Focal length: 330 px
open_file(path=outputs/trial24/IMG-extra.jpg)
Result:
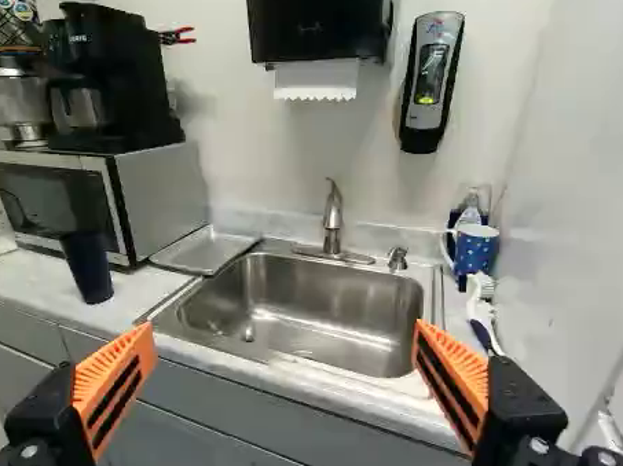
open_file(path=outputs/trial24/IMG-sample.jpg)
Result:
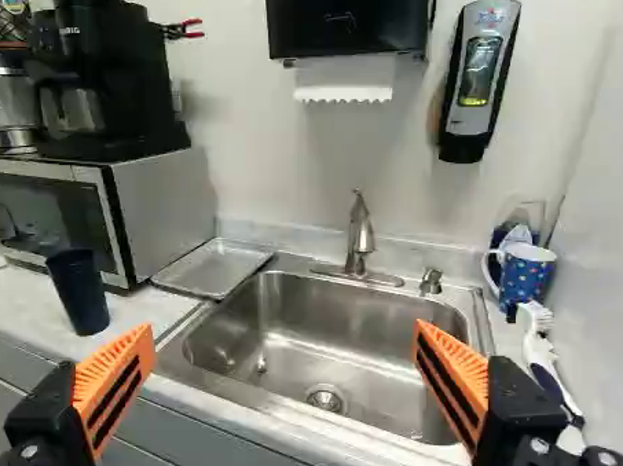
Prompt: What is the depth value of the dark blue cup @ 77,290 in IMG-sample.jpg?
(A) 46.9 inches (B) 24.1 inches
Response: (B) 24.1 inches

